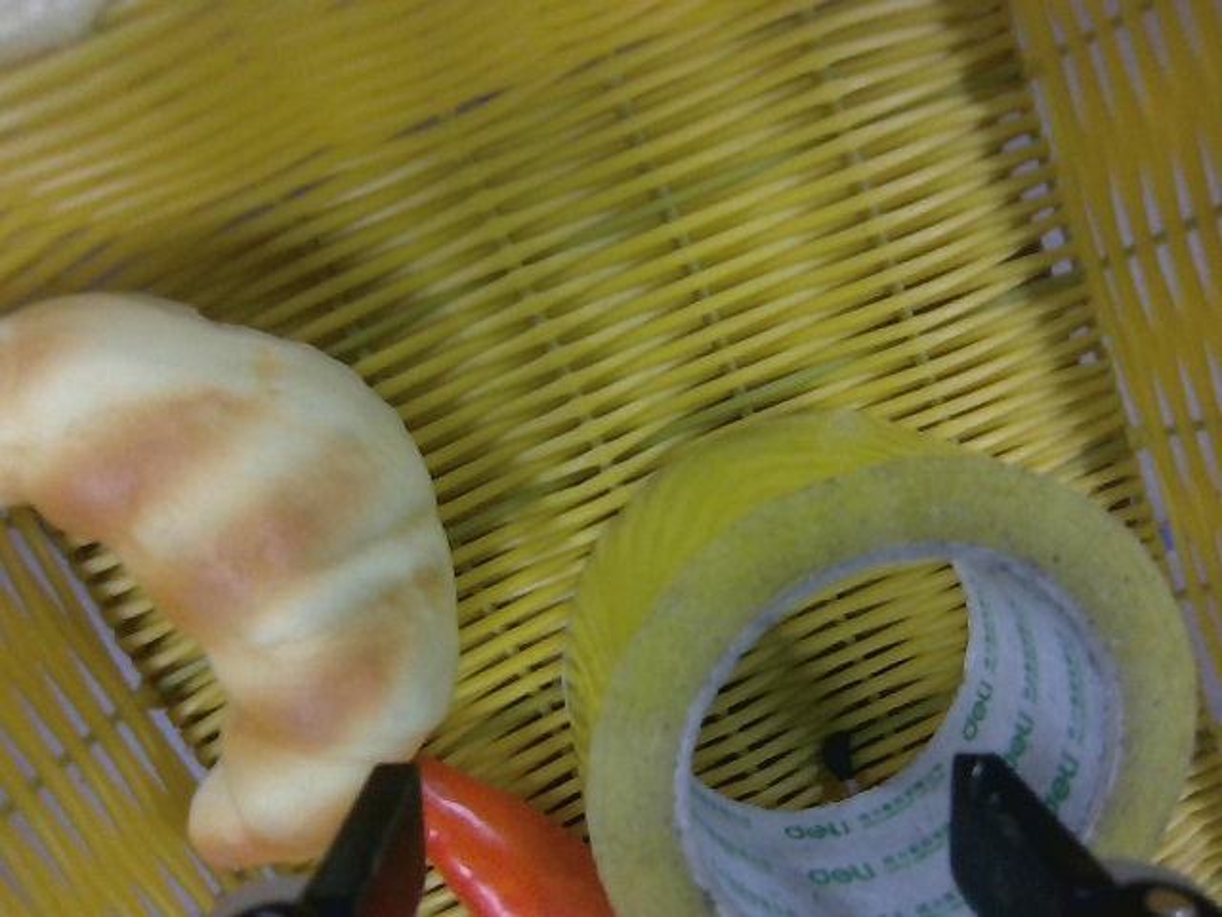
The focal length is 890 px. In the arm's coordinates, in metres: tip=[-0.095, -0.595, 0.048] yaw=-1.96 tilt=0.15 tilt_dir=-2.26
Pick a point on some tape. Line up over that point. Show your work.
Tape: at (774, 511)
Spot straight below the gripper: (681, 781)
Offset right in the image ≈ 0.012 m
Offset up in the image ≈ 0.052 m
Image right, in the arm's axes = (cos(yaw), sin(yaw)) = (cos(-1.96), sin(-1.96)) = (-0.379, -0.925)
Image up, in the arm's axes = (-sin(yaw), cos(yaw)) = (0.925, -0.379)
Move = offset right × image right + offset up × image up = 0.012 × (-0.379, -0.925) + 0.052 × (0.925, -0.379) = (0.044, -0.031) m
New position = tip + move = (-0.095, -0.595) + (0.044, -0.031) = (-0.051, -0.626) m
Distance to move = √(0.044² + (-0.031)²) = 0.054 m
Lined up to begin with (within 0.02 m)? 0.054 ≥ 0.02, so no
